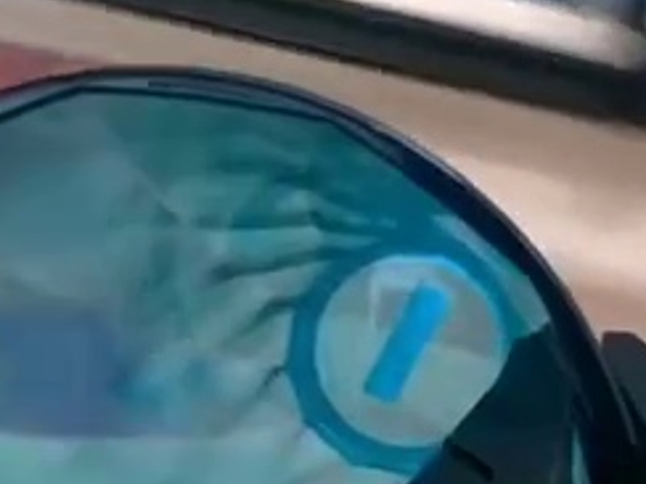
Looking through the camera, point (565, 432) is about 2.9 inches away.
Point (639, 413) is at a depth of 3.0 inches.
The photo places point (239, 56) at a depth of 14.1 inches.
